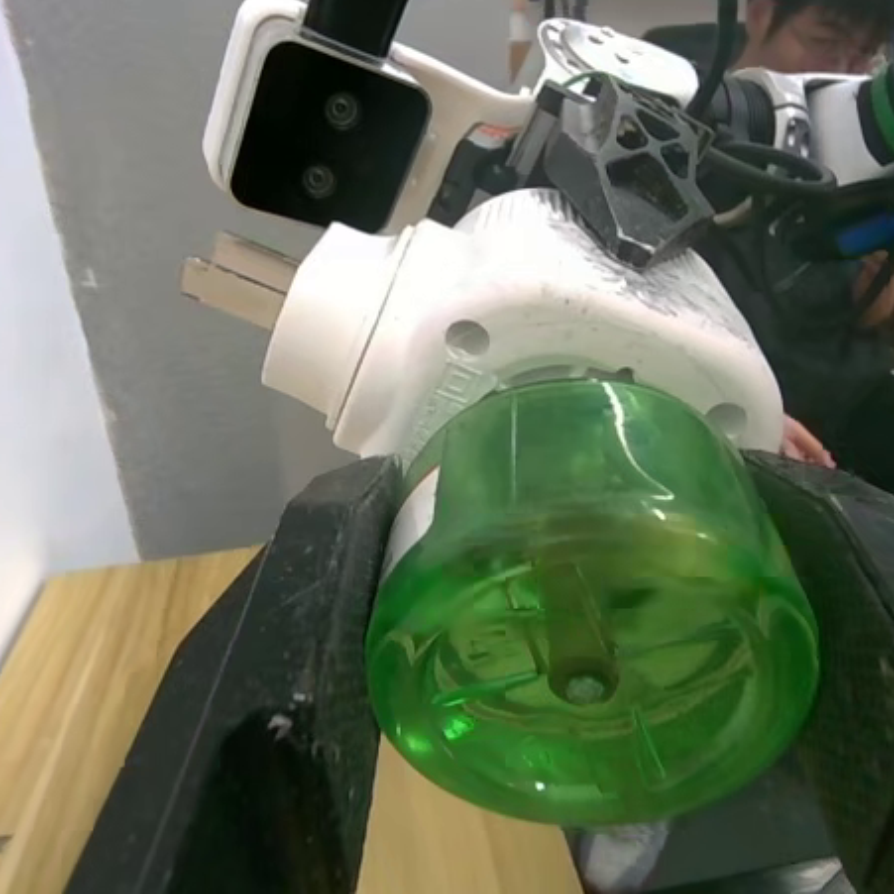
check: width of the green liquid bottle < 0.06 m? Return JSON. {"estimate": true}
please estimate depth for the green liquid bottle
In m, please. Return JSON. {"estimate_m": 0.073}
